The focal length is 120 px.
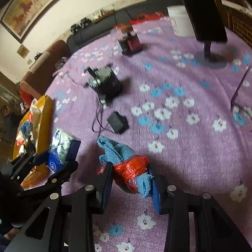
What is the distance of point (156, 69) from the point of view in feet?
0.775

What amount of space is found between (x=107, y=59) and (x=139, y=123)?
11.51 inches

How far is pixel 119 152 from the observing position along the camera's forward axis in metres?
0.117

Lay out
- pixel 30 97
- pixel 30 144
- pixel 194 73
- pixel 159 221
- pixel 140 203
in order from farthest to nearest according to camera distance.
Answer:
pixel 30 97, pixel 30 144, pixel 194 73, pixel 140 203, pixel 159 221

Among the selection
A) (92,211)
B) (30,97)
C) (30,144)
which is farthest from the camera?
(30,97)

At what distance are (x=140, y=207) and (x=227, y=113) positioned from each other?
0.189 metres

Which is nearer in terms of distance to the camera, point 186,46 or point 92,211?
point 92,211

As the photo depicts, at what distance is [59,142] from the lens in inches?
6.35

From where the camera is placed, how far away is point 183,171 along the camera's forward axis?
0.134 metres

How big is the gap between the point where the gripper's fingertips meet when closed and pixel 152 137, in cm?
6.7

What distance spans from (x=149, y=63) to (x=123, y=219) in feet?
1.037

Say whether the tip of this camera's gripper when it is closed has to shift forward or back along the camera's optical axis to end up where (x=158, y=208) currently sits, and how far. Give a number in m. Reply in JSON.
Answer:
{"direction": "back", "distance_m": 0.066}

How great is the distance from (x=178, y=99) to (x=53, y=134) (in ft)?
1.076

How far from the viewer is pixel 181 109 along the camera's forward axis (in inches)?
6.88

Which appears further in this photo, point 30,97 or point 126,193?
point 30,97

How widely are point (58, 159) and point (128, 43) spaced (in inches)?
12.52

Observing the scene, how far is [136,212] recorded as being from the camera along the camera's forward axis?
0.131 m

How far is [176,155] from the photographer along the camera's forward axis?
0.148 meters

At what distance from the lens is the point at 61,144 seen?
158 millimetres

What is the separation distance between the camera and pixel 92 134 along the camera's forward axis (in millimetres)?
230

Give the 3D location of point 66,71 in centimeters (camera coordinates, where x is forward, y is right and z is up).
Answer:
(51.5, -30.6, 28.3)

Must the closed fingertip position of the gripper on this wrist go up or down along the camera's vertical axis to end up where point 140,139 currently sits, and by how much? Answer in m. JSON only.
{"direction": "up", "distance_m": 0.024}

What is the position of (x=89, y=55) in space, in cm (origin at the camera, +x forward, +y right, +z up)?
(48.4, -17.4, 34.3)

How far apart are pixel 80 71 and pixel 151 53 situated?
0.281 metres

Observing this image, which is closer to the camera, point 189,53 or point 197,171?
point 197,171

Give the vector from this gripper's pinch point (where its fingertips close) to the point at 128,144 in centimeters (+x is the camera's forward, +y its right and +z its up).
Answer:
(6.1, 0.0, 1.6)

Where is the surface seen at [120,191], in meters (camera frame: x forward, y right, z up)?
(0.156, -0.009, -0.096)
